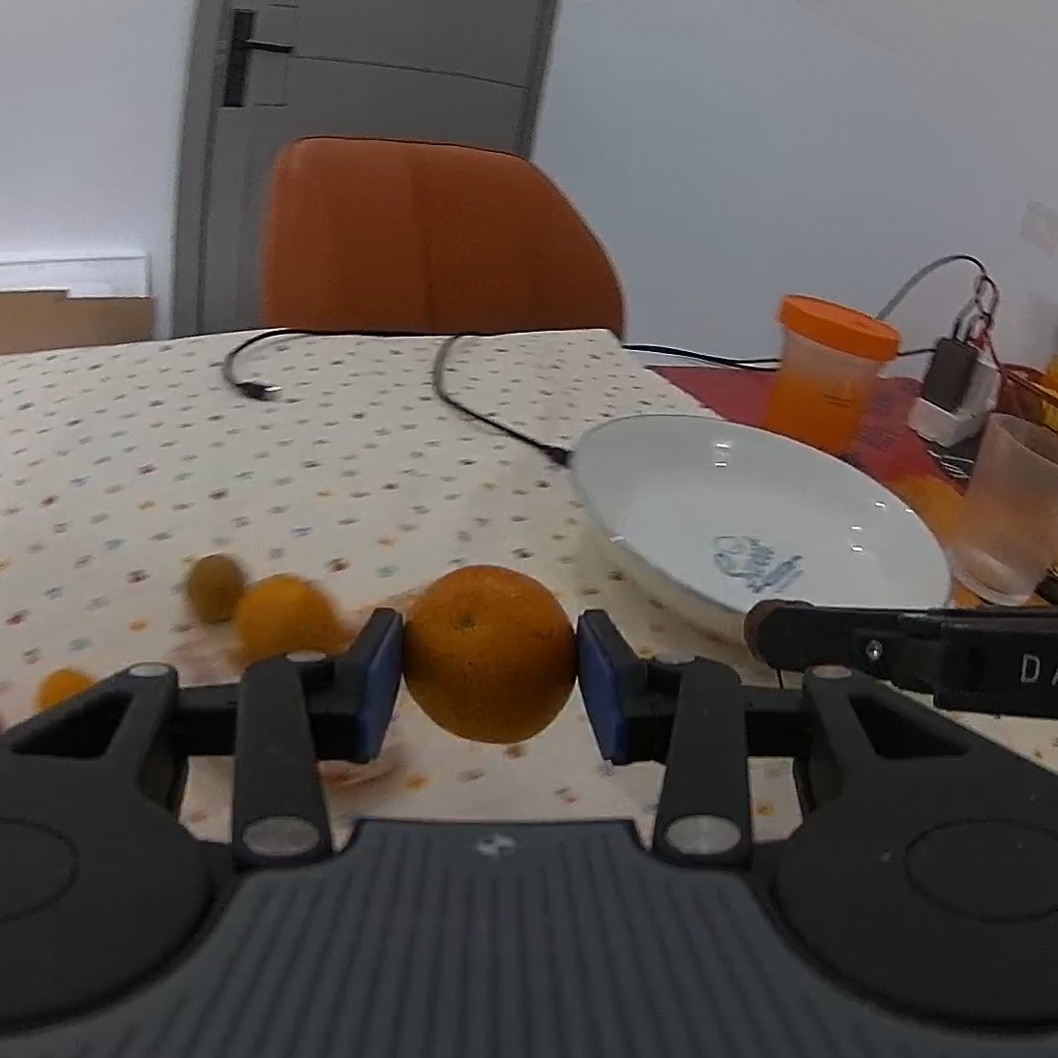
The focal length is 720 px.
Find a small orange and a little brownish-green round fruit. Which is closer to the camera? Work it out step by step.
Small orange: at (487, 636), depth: about 13.8 cm
Little brownish-green round fruit: at (213, 584), depth: about 25.6 cm
Compare the depths: 13.8 < 25.6
Answer: small orange
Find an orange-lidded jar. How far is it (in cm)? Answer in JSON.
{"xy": [837, 348], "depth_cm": 48.8}
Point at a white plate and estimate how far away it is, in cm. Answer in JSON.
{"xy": [723, 518], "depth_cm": 39.2}
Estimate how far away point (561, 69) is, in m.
1.630
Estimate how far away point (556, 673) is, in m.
0.138
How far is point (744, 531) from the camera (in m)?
0.382
